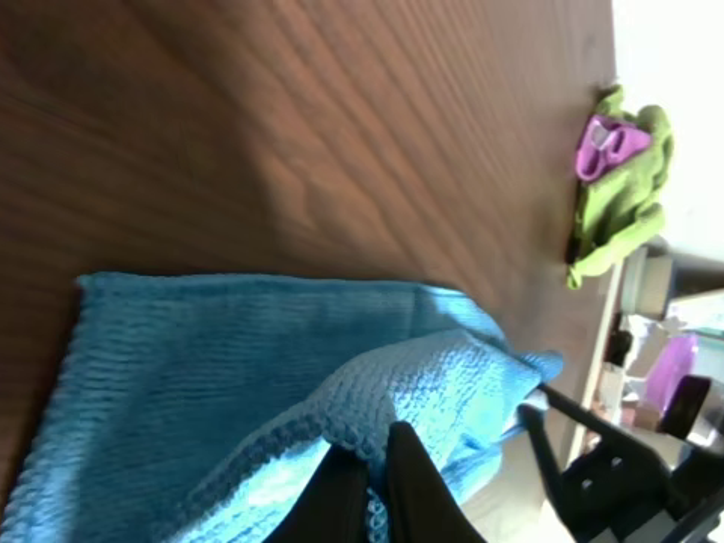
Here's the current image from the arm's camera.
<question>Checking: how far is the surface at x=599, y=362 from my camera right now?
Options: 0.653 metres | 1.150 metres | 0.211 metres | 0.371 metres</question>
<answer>1.150 metres</answer>
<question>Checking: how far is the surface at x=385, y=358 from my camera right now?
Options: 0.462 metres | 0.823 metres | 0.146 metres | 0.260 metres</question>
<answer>0.146 metres</answer>
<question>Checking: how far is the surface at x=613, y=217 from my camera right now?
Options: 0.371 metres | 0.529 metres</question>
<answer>0.529 metres</answer>
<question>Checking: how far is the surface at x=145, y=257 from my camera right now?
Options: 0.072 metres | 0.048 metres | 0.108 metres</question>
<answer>0.108 metres</answer>
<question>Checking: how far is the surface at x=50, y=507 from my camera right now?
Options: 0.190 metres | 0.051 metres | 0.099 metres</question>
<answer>0.099 metres</answer>
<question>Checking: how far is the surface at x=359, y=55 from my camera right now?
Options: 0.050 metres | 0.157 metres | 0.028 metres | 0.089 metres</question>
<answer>0.157 metres</answer>
